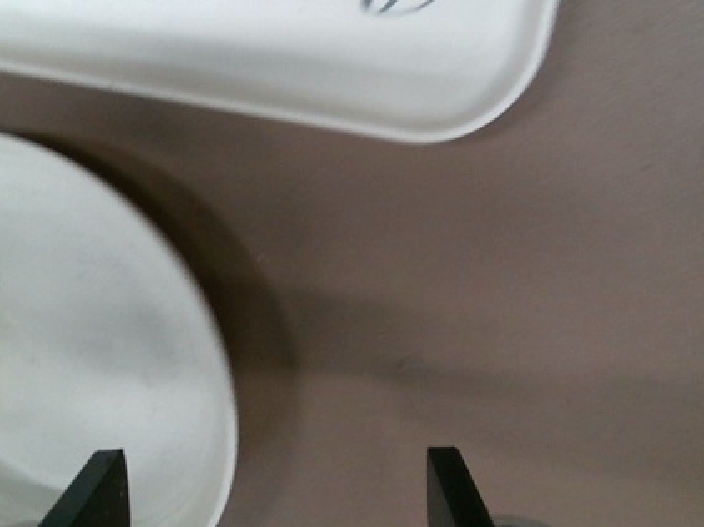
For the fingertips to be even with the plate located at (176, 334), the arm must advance 82 mm.
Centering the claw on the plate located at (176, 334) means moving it 42 mm left and 13 mm up.
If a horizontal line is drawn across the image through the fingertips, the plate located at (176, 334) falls above it.
